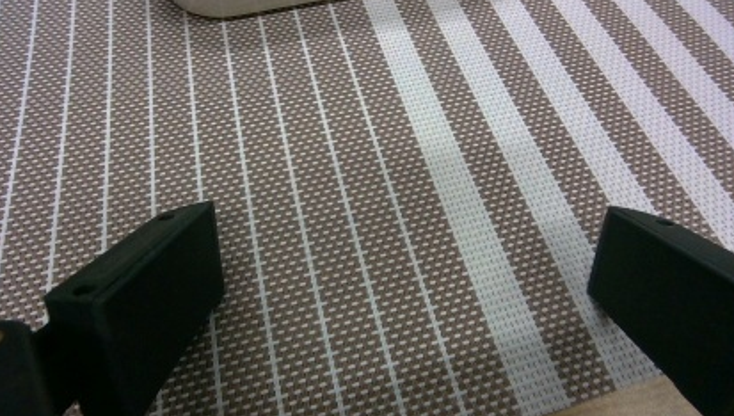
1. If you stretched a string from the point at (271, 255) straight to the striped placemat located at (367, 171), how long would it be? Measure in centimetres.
3.5
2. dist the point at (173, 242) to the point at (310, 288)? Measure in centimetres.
3.6
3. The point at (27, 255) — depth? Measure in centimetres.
9.9
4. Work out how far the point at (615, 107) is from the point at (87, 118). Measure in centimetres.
16.4
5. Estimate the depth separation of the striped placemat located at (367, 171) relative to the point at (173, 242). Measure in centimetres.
3.9
